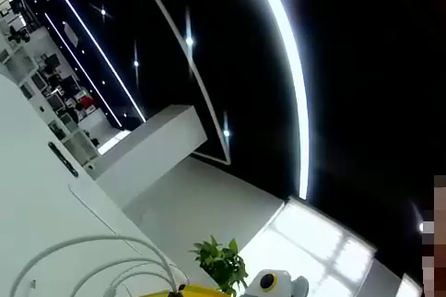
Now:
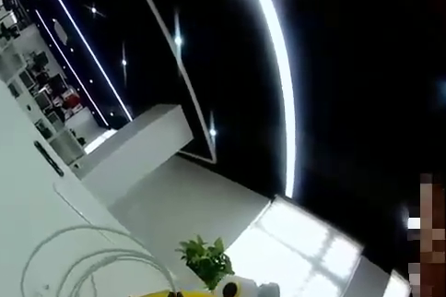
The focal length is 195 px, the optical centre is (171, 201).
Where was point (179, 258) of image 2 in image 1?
[193, 259]
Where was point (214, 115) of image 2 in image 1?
[227, 116]
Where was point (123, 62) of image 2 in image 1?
[135, 63]
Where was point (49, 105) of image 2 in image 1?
[62, 106]
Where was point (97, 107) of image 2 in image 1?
[110, 108]
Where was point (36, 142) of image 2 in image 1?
[50, 143]
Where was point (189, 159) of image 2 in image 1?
[203, 160]
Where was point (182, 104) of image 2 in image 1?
[195, 105]
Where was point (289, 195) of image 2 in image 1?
[303, 196]
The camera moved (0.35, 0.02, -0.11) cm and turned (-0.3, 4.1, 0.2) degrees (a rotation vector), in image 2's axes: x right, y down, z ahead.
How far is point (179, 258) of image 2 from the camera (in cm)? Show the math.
In image 1: (193, 259)
Lens distortion: small
Corrected for the turn = (193, 259) rotated by (0.3, -4.1, -0.2) degrees = (179, 258)
Disparity in x = 179 - 179 = 0 px, too small to triangulate
Estimated depth: about 249.9 cm
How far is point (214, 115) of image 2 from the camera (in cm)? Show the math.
In image 1: (227, 116)
Lens distortion: too large to triangulate
Estimated depth: about 281.1 cm
